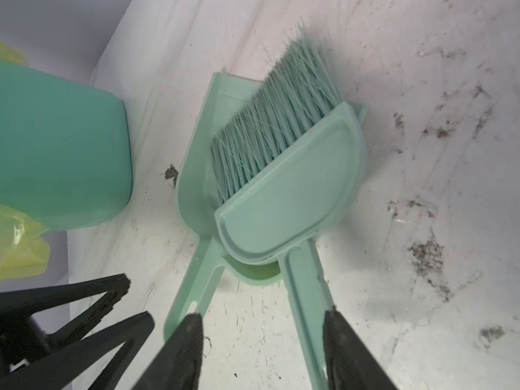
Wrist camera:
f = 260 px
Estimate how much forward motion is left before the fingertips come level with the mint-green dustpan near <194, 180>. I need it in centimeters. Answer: About 14.7 centimeters.
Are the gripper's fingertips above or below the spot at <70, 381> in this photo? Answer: Above.
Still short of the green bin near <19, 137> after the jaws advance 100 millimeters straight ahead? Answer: Yep.
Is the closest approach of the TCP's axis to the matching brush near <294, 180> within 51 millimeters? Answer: Yep.
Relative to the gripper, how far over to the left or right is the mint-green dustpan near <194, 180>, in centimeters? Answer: Left by 5.8 centimeters.
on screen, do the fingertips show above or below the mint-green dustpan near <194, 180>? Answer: Below.
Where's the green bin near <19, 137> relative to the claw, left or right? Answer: Left.
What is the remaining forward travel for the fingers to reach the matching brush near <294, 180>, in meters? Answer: About 0.074 meters.
